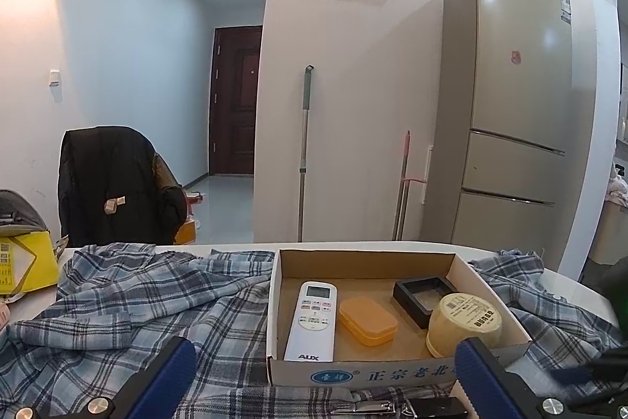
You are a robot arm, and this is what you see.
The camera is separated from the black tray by 36cm.
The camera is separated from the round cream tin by 25cm.
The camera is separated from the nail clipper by 21cm.
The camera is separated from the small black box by 18cm.
